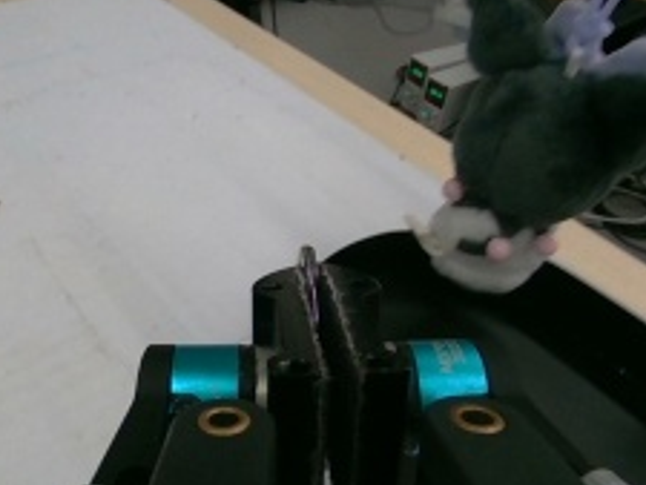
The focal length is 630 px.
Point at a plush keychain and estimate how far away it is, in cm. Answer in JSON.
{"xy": [578, 110], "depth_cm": 22.2}
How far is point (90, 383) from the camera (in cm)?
27.9
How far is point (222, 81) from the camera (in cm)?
48.8
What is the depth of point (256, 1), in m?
1.425
